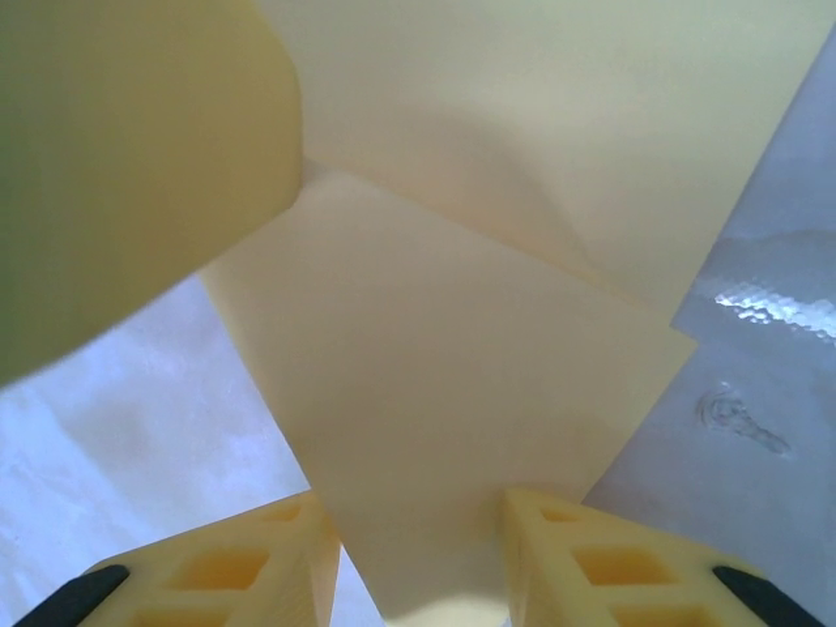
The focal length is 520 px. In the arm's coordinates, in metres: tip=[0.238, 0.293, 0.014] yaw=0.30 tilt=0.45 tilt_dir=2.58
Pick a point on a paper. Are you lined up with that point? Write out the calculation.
Paper: pixel (431, 392)
Spot straight below the gripper: (430, 499)
Gap right in the picture ≈ 0.000 m
Gap up in the picture ≈ 0.021 m
Picture right, in the arm's axes = (cos(yaw), sin(yaw)) = (cos(0.30), sin(0.30)) = (0.955, 0.296)
Picture up, in the arm's axes = (-sin(yaw), cos(yaw)) = (-0.296, 0.955)
Move = gap right × picture right + gap up × picture up = 0.000 × (0.955, 0.296) + 0.021 × (-0.296, 0.955) = (-0.006, 0.020) m
Goal = tip + move = (0.238, 0.293) + (-0.006, 0.020) = (0.232, 0.313) m
Distance to move = √((-0.006)² + 0.020²) = 0.021 m
Lined up (within 0.02 m)? 0.021 ≥ 0.02, so no
